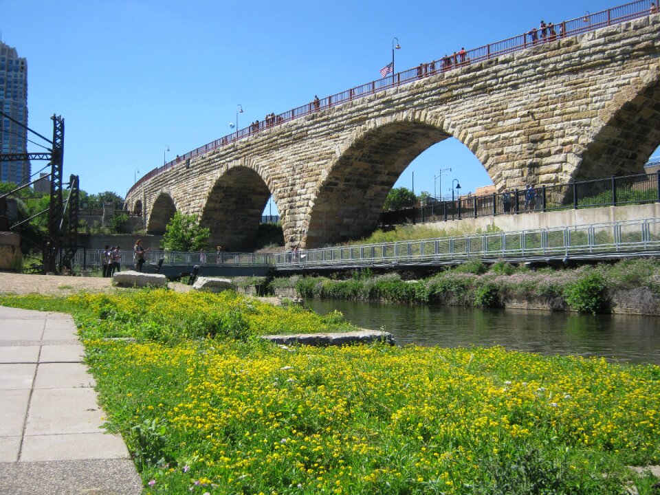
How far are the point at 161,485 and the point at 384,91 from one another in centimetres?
2648

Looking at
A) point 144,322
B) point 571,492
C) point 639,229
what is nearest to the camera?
point 571,492

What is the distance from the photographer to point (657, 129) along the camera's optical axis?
22.2m

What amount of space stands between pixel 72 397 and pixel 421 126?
2527 cm

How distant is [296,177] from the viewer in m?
34.2

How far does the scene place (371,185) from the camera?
34188 mm

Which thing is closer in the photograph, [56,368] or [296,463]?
[296,463]

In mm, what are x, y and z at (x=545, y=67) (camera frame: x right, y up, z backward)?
(7451, 6215, -22250)

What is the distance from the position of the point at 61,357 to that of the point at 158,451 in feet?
11.1

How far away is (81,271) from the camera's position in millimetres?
26797

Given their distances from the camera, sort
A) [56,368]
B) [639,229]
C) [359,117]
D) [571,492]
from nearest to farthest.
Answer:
[571,492], [56,368], [639,229], [359,117]

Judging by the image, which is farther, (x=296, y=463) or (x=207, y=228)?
(x=207, y=228)

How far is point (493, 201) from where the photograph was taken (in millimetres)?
24266

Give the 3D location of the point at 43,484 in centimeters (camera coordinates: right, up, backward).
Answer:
(-140, -116, -315)

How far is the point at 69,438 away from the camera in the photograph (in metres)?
3.86

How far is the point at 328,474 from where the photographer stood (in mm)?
3590

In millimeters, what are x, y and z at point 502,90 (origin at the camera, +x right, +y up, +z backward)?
(6338, 5758, -23594)

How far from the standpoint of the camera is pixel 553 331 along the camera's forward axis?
43.5 feet

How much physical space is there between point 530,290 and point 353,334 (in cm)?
1032

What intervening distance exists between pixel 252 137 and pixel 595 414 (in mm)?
35051

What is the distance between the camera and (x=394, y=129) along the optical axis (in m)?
29.0

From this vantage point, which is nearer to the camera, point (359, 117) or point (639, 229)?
point (639, 229)

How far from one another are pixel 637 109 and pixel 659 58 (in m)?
1.88
